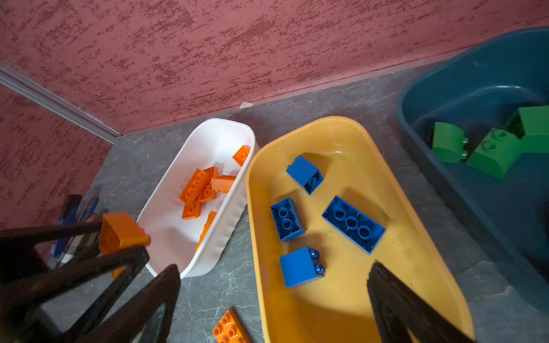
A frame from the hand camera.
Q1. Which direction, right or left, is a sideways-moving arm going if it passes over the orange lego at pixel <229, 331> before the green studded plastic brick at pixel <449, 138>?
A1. right

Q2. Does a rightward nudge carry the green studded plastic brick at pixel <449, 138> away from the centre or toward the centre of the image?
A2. away from the centre

